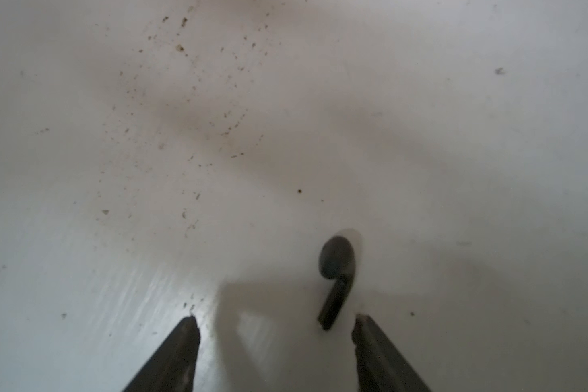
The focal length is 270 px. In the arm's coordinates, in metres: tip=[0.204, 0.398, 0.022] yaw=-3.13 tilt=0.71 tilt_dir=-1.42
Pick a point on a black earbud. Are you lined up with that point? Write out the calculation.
Black earbud: pixel (337, 273)
Spot straight below the gripper: (276, 321)
Offset right in the picture ≈ 0.023 m
Offset up in the picture ≈ 0.018 m
Picture right, in the arm's axes = (cos(yaw), sin(yaw)) = (cos(-3.13), sin(-3.13)) = (-1.000, -0.012)
Picture up, in the arm's axes = (-sin(yaw), cos(yaw)) = (0.012, -1.000)
Move = offset right × picture right + offset up × picture up = 0.023 × (-1.000, -0.012) + 0.018 × (0.012, -1.000) = (-0.023, -0.018) m
Target = tip + move = (0.204, 0.398) + (-0.023, -0.018) = (0.181, 0.380) m
Length of the move = √((-0.023)² + (-0.018)²) = 0.029 m
Lined up (within 0.02 m)? 0.029 ≥ 0.02, so no
